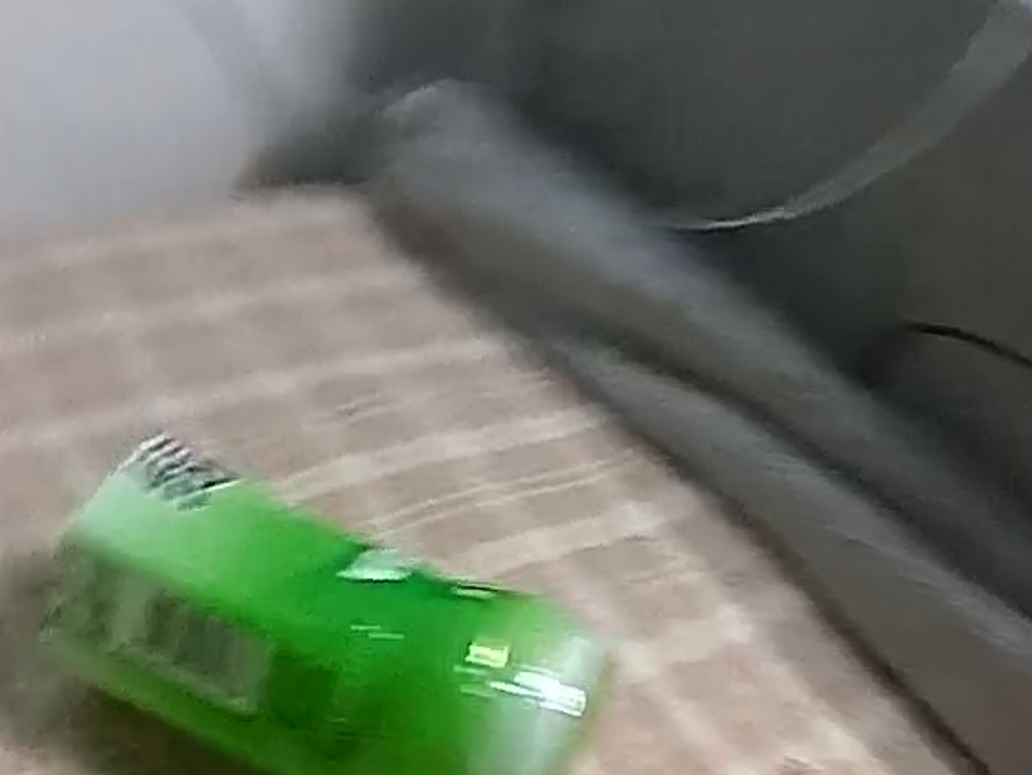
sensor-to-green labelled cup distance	216 millimeters
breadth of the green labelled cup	53 millimeters
